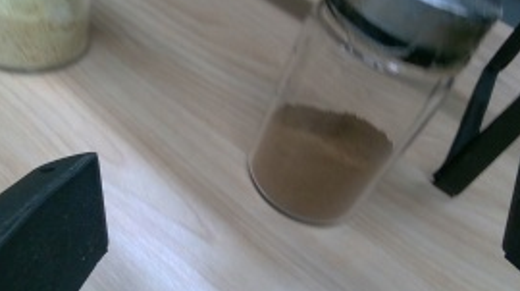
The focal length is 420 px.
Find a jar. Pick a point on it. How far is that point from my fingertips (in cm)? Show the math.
Where the fingertips would meet: pixel (300, 163), depth ≈ 11.2 cm
Jar: pixel (401, 18), depth ≈ 11.9 cm
Forward = object depth - fingertip depth = 11.9 - 11.2 = 0.7 cm
Right of the fingertips ≈ 3.0 cm
Down from the fingertips ≈ -4.1 cm
Straight-line distance = √(forward² + right² + down²) = √(0.7² + 3.0² + (-4.1)²) = 5.1 cm
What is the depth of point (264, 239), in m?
0.171
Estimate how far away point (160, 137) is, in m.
0.192
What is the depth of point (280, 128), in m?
0.168
